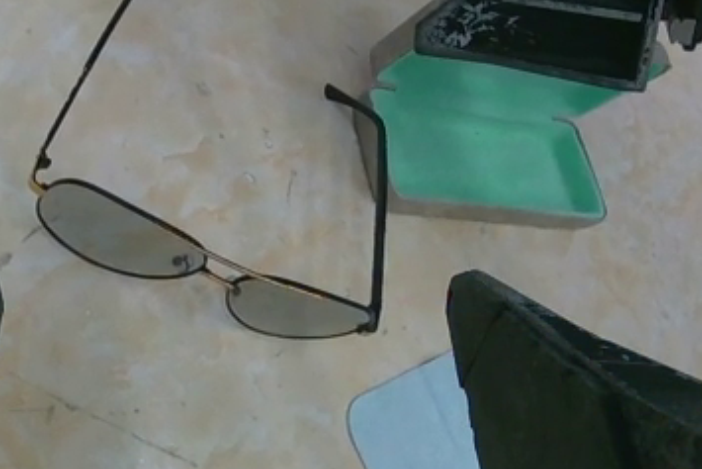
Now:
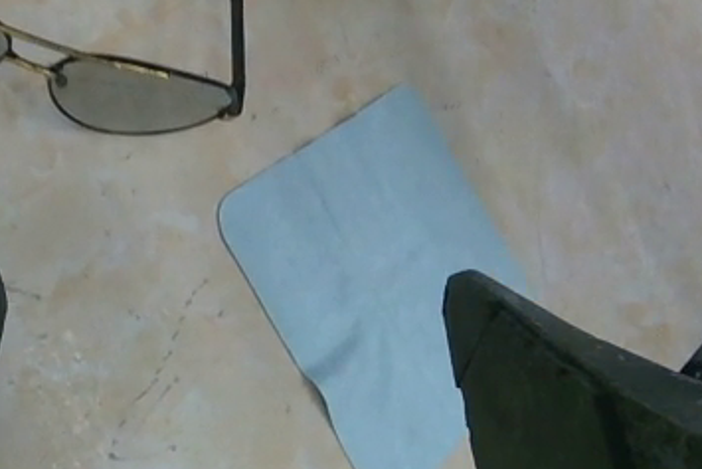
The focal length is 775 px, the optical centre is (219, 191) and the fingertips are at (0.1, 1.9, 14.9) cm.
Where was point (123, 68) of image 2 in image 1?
[283, 286]
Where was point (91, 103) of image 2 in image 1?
[253, 307]
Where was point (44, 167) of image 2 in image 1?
[211, 356]
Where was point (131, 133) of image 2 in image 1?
[282, 336]
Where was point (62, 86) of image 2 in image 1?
[236, 295]
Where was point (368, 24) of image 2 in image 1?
[493, 257]
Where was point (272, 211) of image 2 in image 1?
[395, 416]
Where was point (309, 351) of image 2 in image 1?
out of view
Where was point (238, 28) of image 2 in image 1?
[378, 257]
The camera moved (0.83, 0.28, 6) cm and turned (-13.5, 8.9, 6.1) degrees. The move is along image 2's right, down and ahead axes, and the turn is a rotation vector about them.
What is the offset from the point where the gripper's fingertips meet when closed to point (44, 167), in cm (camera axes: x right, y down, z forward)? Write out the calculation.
Match in image 1: (211, 356)
Lens distortion: small
Corrected for the turn = (211, 356) rotated by (13.5, -8.9, -6.1) degrees = (98, 178)
Parallax in x = 98 - 44 = 54 px
Pixels from centre = 98 - 219 = -121 px
Depth = (focal length * move right - pixels from centre * move ahead) / parallax = (775 * 0.83 - (-121) * 6) / 54 = (643.25 - (-726)) / 54 = 1369.25 / 54 = 25.4 cm
Right of the camera = (x - centre x) * depth / focal length = (44 - 219) * 25.4 / 775 = -5.7 cm
Down from the camera = (y - centre y) * depth / focal length = (167 - 191) * 25.4 / 775 = -0.8 cm
Offset = (right, down, depth) - fingertips = (-5.7, -0.8, 25.4) - (0.1, 1.9, 14.9) = (-5.8, -2.7, 10.5) cm
Between the fingers? no
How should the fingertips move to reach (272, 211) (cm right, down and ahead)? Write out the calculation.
Match in image 1: (395, 416)
Lens distortion: small
Corrected for the turn = (395, 416) rotated by (13.5, -8.9, -6.1) degrees = (279, 212)
Parallax in x = 279 - 272 = 7 px, too small to triangulate
Depth ~ 29.3 cm
Right of the camera = (x - centre x) * depth / focal length = (272 - 219) * 29.3 / 775 = 2.0 cm
Down from the camera = (y - centre y) * depth / focal length = (211 - 191) * 29.3 / 775 = 0.8 cm
Offset = (right, down, depth) - fingertips = (2.0, 0.8, 29.3) - (0.1, 1.9, 14.9) = (1.9, -1.1, 14.4) cm
Between the fingers? no
